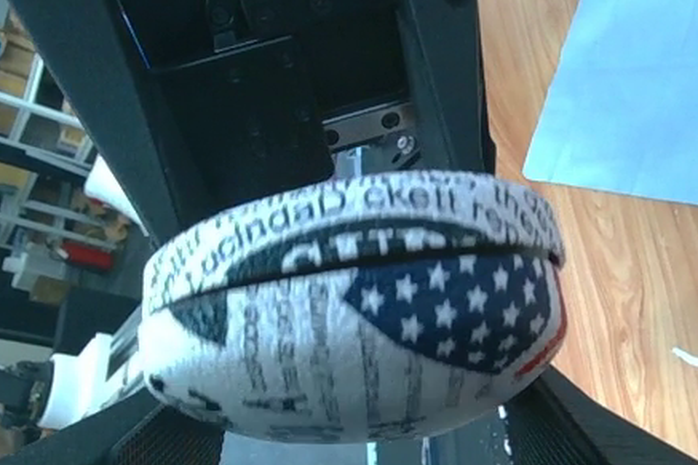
lateral correction for the light blue cloth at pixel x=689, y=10: right
remaining fingertip advance to the light blue cloth: 241 mm
